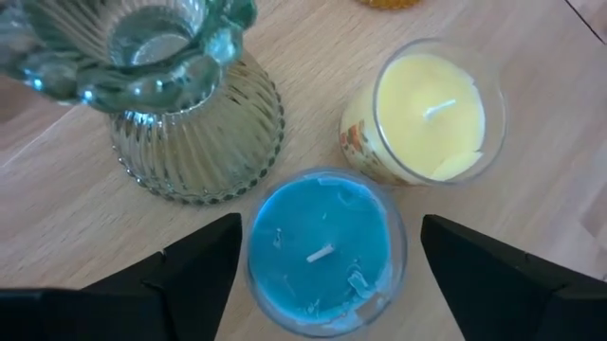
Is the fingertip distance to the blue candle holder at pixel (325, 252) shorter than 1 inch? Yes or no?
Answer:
Yes
